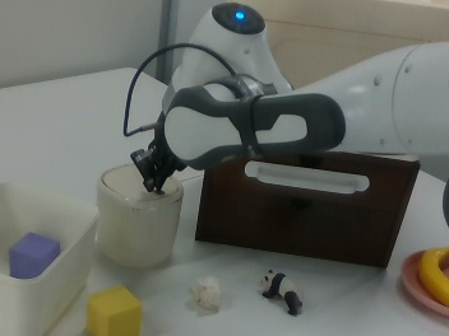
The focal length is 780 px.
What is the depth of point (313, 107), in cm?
79.6
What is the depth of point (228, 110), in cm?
87.2
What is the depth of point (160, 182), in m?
1.245
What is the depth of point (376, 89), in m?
0.767
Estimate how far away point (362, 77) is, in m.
0.781
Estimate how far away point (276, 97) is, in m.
0.836
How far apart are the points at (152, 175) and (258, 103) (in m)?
0.382
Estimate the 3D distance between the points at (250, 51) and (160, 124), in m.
0.207
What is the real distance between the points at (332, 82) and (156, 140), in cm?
38.0
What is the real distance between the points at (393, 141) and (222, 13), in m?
0.301
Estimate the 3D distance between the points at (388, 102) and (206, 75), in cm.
29.7
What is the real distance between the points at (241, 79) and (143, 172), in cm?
26.4
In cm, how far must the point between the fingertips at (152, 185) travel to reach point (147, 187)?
2.0
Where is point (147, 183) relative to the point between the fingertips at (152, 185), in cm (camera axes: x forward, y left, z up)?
-2.8, 0.8, -0.1
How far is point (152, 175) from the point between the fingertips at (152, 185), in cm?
5.1
